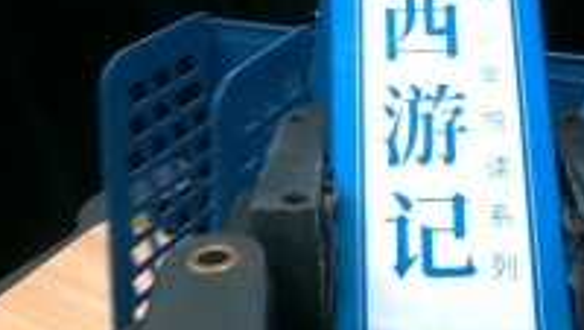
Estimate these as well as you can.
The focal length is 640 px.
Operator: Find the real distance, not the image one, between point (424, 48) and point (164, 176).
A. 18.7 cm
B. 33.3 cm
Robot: B.
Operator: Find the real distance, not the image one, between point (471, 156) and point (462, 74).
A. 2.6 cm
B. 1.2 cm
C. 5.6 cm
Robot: B.
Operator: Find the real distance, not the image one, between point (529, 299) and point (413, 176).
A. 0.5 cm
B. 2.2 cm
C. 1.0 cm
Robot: B.
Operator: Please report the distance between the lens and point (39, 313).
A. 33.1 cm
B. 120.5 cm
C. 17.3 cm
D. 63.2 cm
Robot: D.
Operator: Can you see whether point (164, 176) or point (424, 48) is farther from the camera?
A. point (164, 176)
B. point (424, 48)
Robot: A.
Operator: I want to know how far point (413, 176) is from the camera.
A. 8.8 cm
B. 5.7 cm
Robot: A.
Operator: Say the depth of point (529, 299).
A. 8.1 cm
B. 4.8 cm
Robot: A.
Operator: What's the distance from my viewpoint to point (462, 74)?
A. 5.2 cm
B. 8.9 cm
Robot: B.
